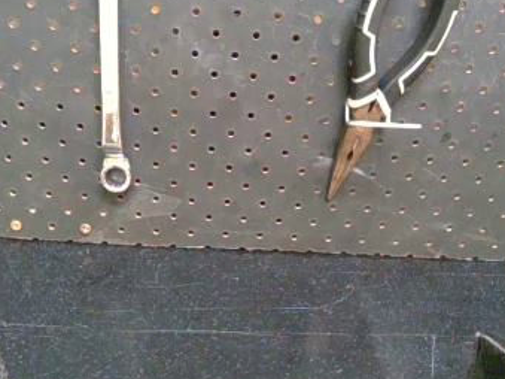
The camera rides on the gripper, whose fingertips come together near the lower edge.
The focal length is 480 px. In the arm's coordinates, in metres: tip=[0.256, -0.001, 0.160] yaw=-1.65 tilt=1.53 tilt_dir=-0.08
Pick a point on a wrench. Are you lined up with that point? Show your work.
Wrench: pixel (110, 61)
Where the gripper would land if lowered vertically: below the picture
Offset right in the picture ≈ -0.090 m
Offset up in the picture ≈ 0.240 m
Picture right, in the arm's axes = (cos(yaw), sin(yaw)) = (cos(-1.65), sin(-1.65)) = (-0.079, -0.997)
Picture up, in the arm's axes = (-sin(yaw), cos(yaw)) = (0.997, -0.079)
Move = offset right * picture right + offset up * picture up = -0.090 * (-0.079, -0.997) + 0.240 * (0.997, -0.079) = (0.246, 0.071) m
Target = tip + move = (0.256, -0.001) + (0.246, 0.071) = (0.502, 0.070) m
Length of the move = sqrt(0.246^2 + 0.071^2) = 0.256 m
Lined up (within 0.02 m)? 0.256 >= 0.02, so no
